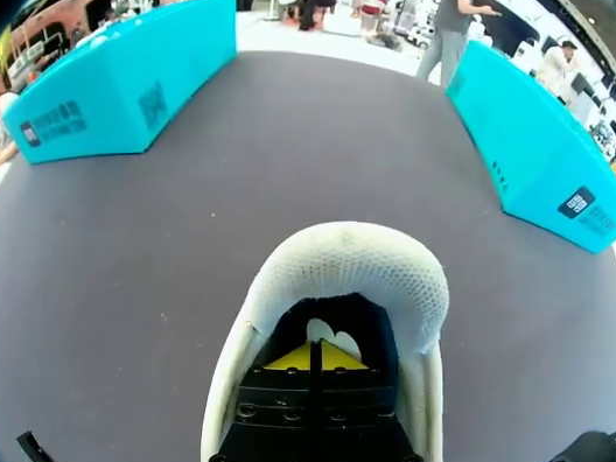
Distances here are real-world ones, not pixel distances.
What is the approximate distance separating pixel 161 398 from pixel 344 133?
28.9 centimetres

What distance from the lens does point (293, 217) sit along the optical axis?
0.621ft

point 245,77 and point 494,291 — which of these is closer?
point 494,291

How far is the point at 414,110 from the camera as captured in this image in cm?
30.6

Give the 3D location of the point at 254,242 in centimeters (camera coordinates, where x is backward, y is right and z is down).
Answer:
(-17.5, -3.8, 0.8)

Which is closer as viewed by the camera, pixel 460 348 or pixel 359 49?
pixel 460 348

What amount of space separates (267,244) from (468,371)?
0.601ft

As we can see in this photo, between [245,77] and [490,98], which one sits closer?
[490,98]

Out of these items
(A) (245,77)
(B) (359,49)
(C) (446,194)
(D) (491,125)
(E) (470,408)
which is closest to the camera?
(E) (470,408)

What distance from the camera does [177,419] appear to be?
106 mm

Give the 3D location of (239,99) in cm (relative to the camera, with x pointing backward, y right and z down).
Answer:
(-27.6, -8.8, -17.0)

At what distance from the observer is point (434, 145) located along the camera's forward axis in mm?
264

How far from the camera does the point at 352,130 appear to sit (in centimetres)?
25.6

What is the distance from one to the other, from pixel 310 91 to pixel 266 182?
0.587ft

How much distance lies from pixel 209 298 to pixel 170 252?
0.162 ft

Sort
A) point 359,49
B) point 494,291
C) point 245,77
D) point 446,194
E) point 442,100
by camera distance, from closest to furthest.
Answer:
1. point 494,291
2. point 446,194
3. point 245,77
4. point 442,100
5. point 359,49

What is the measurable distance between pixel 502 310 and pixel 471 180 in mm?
156

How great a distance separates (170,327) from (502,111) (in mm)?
414

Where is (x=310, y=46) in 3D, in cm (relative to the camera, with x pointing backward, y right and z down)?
(-252.2, 1.1, -240.6)

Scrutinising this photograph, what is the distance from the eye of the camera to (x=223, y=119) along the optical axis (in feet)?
0.82

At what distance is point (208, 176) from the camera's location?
0.671 ft

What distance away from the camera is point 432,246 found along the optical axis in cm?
18.7

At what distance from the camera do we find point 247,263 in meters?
0.17
